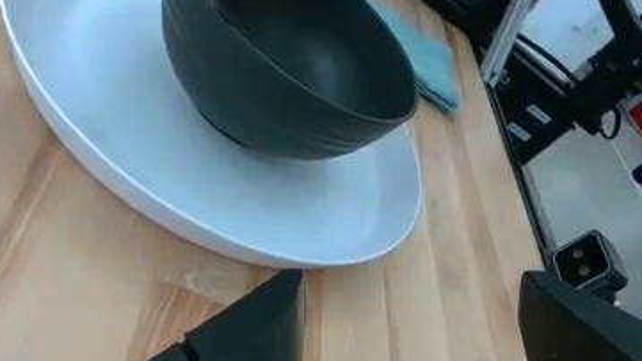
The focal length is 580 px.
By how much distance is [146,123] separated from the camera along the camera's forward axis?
0.813ft

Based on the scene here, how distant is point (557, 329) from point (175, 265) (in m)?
0.164

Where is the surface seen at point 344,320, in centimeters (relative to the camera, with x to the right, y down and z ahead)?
(1.1, 6.3, 25.7)

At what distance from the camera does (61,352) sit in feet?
0.594

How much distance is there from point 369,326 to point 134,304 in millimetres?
109

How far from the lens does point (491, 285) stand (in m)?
0.343

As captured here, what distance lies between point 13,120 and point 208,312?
0.325 ft

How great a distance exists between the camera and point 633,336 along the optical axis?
0.073 metres

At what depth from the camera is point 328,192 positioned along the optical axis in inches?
11.65

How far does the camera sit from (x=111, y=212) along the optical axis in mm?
219

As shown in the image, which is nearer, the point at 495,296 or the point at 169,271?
the point at 169,271

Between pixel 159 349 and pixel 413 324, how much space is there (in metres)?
0.132

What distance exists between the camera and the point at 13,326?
177 mm

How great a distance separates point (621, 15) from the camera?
2.681 ft

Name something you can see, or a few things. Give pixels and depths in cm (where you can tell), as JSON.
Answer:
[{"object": "plate", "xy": [82, 66], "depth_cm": 24.7}, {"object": "bowl", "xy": [296, 66]}]

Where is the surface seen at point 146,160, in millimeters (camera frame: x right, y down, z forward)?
(-70, -8, 238)

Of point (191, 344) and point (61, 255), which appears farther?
point (61, 255)

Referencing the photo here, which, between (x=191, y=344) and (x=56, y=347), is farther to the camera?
(x=56, y=347)
